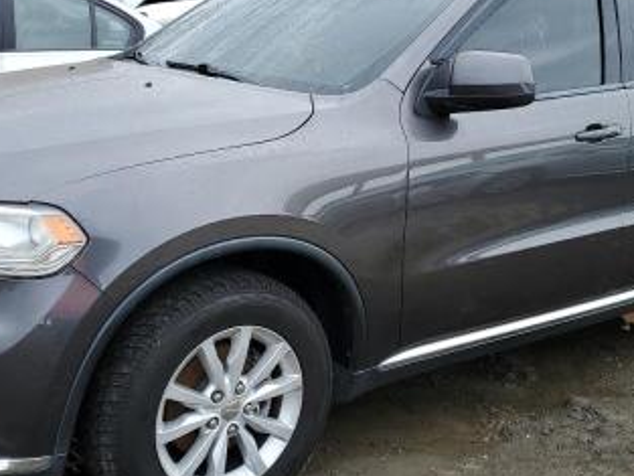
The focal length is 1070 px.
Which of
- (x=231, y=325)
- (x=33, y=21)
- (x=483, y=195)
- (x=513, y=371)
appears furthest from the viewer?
(x=33, y=21)

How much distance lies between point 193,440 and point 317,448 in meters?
0.81

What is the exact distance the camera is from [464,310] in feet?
12.0

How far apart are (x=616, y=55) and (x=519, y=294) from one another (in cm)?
103

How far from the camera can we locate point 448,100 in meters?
3.40

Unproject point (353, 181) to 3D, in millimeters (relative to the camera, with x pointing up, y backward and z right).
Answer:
(172, -3265, 111)

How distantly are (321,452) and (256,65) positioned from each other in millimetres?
1390

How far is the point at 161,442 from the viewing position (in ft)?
9.86

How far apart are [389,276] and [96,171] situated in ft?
3.30

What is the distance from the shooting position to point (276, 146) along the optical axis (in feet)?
10.4

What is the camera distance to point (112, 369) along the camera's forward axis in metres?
2.92

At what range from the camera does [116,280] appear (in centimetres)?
281

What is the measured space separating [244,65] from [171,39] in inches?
25.4

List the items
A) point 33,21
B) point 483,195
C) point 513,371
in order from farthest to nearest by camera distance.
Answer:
point 33,21, point 513,371, point 483,195

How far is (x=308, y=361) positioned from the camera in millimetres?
3257

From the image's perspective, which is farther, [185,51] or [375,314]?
[185,51]

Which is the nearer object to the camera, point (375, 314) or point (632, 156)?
point (375, 314)

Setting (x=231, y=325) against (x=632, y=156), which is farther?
(x=632, y=156)

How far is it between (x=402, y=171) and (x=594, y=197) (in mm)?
987

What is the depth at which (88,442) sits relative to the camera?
2982 mm

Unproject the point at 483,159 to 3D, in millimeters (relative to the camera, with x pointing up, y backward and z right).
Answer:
(263, -3586, 555)

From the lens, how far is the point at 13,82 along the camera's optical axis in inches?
148

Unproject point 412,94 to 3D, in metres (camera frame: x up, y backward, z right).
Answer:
(0.46, -3.47, 0.31)
